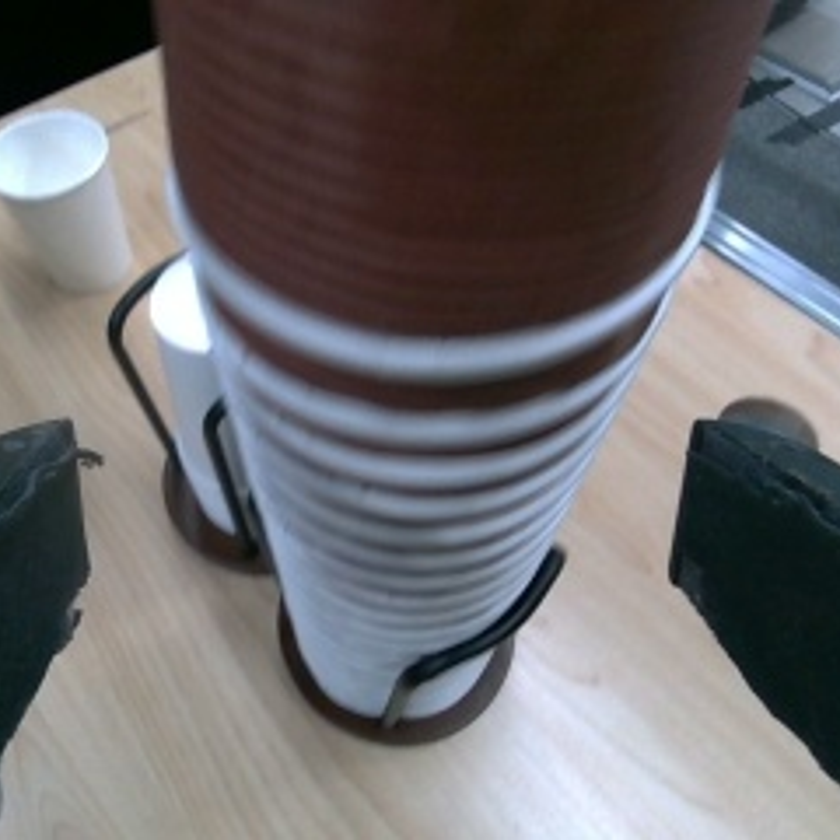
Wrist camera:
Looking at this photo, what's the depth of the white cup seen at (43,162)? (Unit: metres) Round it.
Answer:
~0.47 m.
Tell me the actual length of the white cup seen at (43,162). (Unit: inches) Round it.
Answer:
~4 in.
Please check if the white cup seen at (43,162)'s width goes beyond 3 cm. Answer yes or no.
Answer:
Yes.
